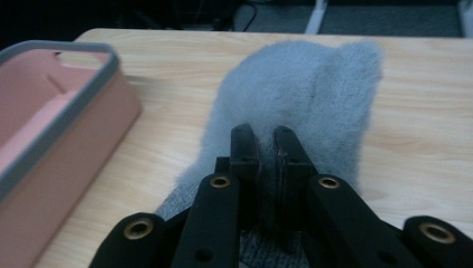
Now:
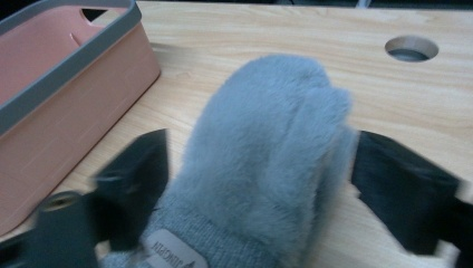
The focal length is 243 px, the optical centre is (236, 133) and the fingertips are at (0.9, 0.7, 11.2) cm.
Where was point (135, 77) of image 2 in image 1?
[119, 117]
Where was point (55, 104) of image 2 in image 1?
[51, 158]
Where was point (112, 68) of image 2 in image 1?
[99, 115]
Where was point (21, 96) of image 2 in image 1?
[22, 159]
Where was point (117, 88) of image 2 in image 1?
[104, 131]
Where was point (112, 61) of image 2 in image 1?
[98, 109]
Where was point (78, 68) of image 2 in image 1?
[70, 122]
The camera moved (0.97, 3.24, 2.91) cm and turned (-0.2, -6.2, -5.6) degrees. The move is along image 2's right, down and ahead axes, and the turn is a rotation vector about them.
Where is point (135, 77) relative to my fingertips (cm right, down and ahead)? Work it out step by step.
In image 1: (119, 117)
Lens distortion: small
Without the rotation = (119, 117) rotated by (0.2, 6.2, 5.6) degrees = (152, 107)
Shift in y = 107 - 77 = 30 px
Pixels from centre = 107 - 133 = -26 px
Depth = (focal length * move down - pixels from centre * move ahead) / shift = (243 * 3.24 - (-26) * 2.91) / 30 = (787.32 - (-75.66)) / 30 = 862.98 / 30 = 28.8 cm
Right of the camera = (x - centre x) * depth / focal length = (135 - 236) * 28.8 / 243 = -12.0 cm
Down from the camera = (y - centre y) * depth / focal length = (77 - 133) * 28.8 / 243 = -6.6 cm
From the fingertips = (right, down, depth) - fingertips = (-12.0, -6.6, 28.8) - (0.9, 0.7, 11.2) = (-12.9, -7.3, 17.6) cm
Between the fingers? no
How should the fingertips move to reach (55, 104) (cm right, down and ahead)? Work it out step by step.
In image 1: (51, 158)
Lens distortion: small
Without the rotation = (51, 158) rotated by (0.2, 6.2, 5.6) degrees = (88, 140)
Shift in y = 140 - 104 = 36 px
Pixels from centre = 140 - 133 = 7 px
Depth = (focal length * move down - pixels from centre * move ahead) / shift = (243 * 3.24 - 7 * 2.91) / 36 = (787.32 - 20.37) / 36 = 766.95 / 36 = 21.3 cm
Right of the camera = (x - centre x) * depth / focal length = (55 - 236) * 21.3 / 243 = -15.9 cm
Down from the camera = (y - centre y) * depth / focal length = (104 - 133) * 21.3 / 243 = -2.5 cm
From the fingertips = (right, down, depth) - fingertips = (-15.9, -2.5, 21.3) - (0.9, 0.7, 11.2) = (-16.8, -3.2, 10.1) cm
Between the fingers? no
